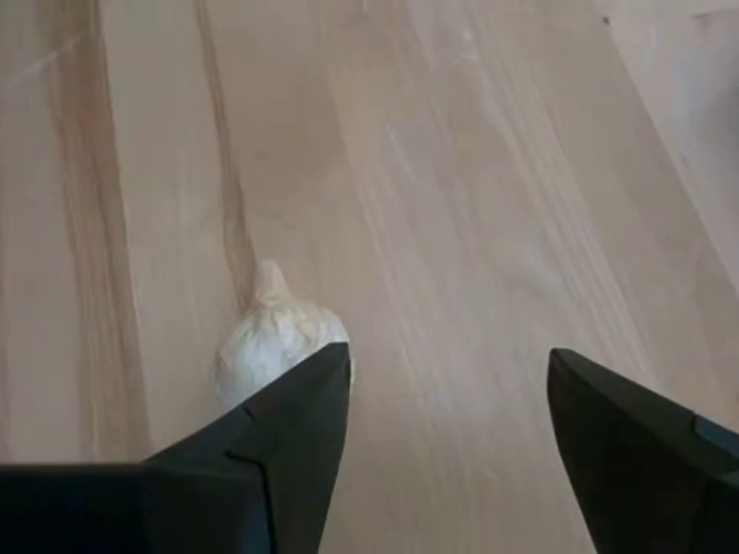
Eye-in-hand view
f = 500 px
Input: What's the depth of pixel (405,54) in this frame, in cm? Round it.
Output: roughly 23 cm
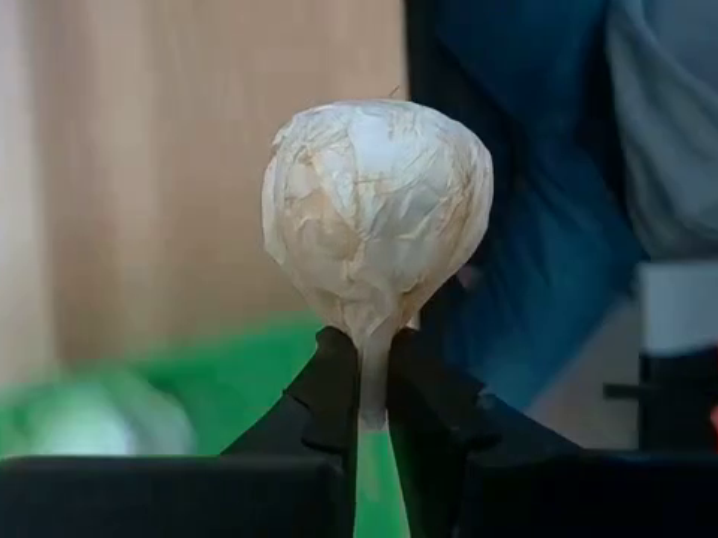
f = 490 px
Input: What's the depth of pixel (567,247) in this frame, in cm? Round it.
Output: roughly 55 cm
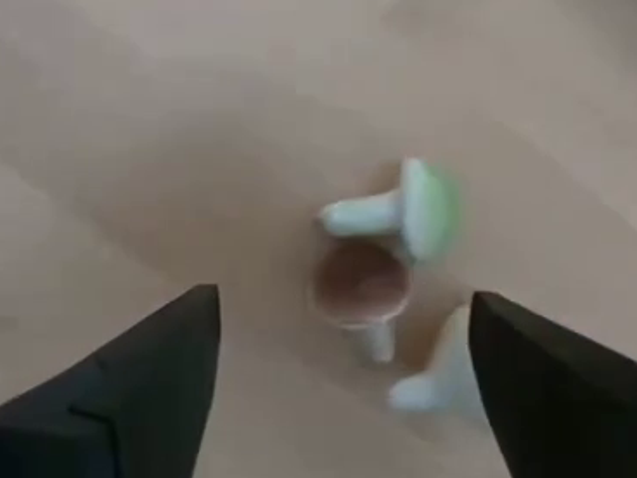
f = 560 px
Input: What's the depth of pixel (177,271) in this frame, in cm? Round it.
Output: roughly 16 cm
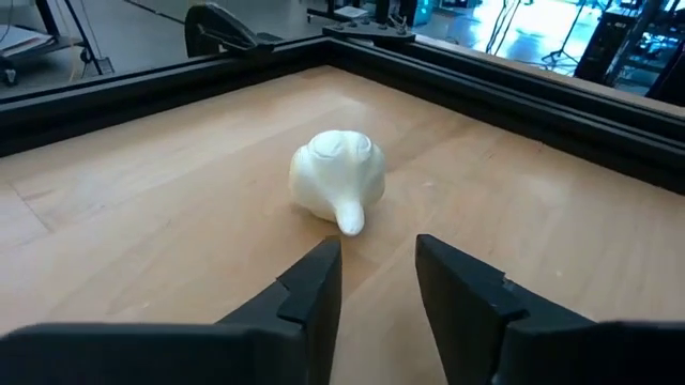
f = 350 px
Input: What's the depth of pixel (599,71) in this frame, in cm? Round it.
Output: roughly 274 cm
